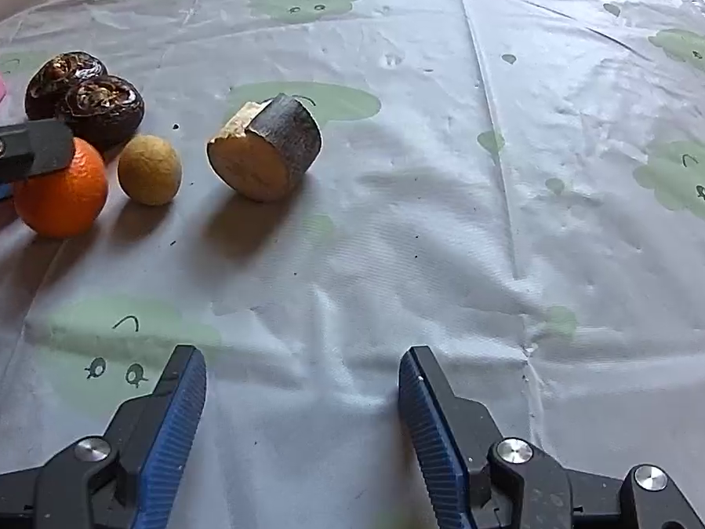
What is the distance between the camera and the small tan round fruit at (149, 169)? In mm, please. Around 174 millimeters.
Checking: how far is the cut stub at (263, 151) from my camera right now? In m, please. Around 0.155 meters.
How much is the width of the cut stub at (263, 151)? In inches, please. Around 1.5 inches.
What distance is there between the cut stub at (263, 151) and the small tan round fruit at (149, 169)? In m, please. Around 0.049 meters.
